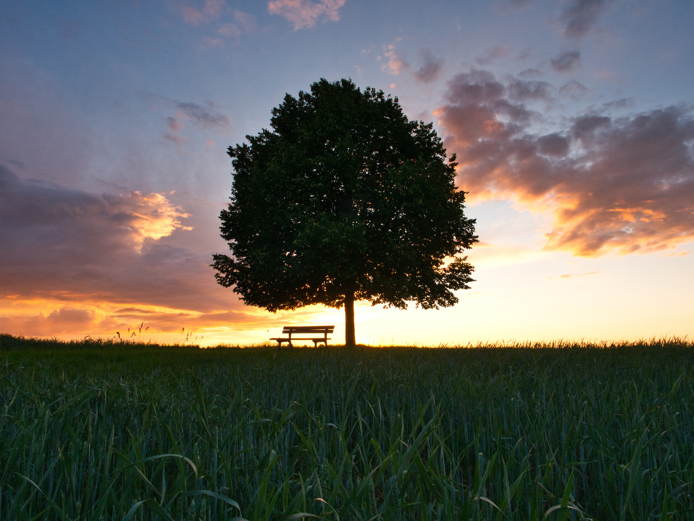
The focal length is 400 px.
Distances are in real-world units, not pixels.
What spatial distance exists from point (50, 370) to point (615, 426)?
812 centimetres

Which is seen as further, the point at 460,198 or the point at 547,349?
the point at 460,198

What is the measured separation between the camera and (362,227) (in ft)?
49.2

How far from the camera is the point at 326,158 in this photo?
15.8 m

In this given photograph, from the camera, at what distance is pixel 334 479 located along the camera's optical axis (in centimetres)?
192

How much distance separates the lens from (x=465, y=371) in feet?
18.3

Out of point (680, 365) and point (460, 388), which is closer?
point (460, 388)

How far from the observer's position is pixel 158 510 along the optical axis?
147cm

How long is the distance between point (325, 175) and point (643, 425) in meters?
14.4

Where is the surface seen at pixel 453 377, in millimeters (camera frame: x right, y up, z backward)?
(1313, -1444, -4930)

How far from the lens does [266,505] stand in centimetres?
181

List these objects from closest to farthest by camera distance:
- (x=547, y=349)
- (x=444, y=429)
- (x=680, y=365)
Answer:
1. (x=444, y=429)
2. (x=680, y=365)
3. (x=547, y=349)

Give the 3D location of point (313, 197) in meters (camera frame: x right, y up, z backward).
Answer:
(-1.36, 2.51, -15.95)

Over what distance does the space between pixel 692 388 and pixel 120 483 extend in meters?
5.82

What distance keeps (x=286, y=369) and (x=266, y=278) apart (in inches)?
448

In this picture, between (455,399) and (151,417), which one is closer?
(151,417)

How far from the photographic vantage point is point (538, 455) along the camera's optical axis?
2.60 meters

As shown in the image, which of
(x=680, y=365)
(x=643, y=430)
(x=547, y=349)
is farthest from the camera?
(x=547, y=349)

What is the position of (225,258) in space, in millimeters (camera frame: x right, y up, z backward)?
(-5776, 80, -19016)

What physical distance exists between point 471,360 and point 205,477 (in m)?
5.71

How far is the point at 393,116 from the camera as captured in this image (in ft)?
61.8

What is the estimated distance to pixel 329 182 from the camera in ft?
53.6

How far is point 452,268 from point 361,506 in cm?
1768
